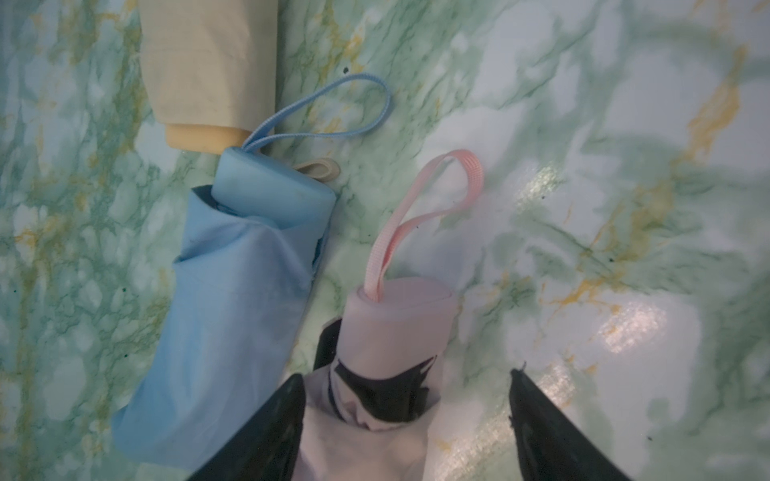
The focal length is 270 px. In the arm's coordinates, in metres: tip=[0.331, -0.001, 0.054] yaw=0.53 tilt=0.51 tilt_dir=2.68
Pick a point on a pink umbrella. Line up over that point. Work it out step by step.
Pink umbrella: at (398, 328)
Going straight down, the gripper lands at: (401, 388)
Error right in the picture ≈ 0.000 m
Error up in the picture ≈ 0.022 m
Picture right, in the arm's axes = (cos(yaw), sin(yaw)) = (cos(0.53), sin(0.53)) = (0.863, 0.506)
Picture up, in the arm's axes = (-sin(yaw), cos(yaw)) = (-0.506, 0.863)
Move = error right · picture right + error up · picture up = 0.000 · (0.863, 0.506) + 0.022 · (-0.506, 0.863) = (-0.011, 0.019) m
Target = tip + move = (0.331, -0.001) + (-0.011, 0.019) = (0.320, 0.018) m
Distance to move = √((-0.011)² + 0.019²) = 0.022 m
Lined up already (within 0.02 m)? 0.022 ≥ 0.02, so no
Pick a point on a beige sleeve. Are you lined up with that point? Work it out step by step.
Beige sleeve: at (208, 61)
Going straight down, the gripper lands at: (401, 388)
Error right in the picture ≈ -0.095 m
Error up in the picture ≈ 0.122 m
Picture right, in the arm's axes = (cos(yaw), sin(yaw)) = (cos(0.53), sin(0.53)) = (0.863, 0.506)
Picture up, in the arm's axes = (-sin(yaw), cos(yaw)) = (-0.506, 0.863)
Move = error right · picture right + error up · picture up = -0.095 · (0.863, 0.506) + 0.122 · (-0.506, 0.863) = (-0.144, 0.057) m
Target = tip + move = (0.331, -0.001) + (-0.144, 0.057) = (0.187, 0.056) m
Distance to move = √((-0.144)² + 0.057²) = 0.155 m
Lined up (within 0.02 m)? 0.155 ≥ 0.02, so no
